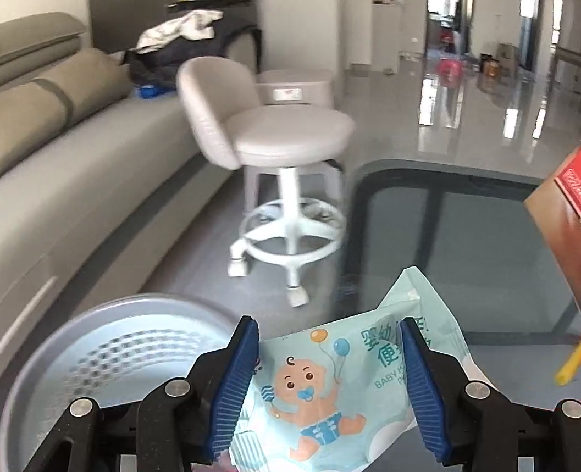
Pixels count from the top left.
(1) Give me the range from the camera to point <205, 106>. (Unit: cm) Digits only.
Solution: 59.4
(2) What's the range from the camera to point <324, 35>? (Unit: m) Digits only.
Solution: 1.916
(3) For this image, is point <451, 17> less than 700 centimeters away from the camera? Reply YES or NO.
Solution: YES
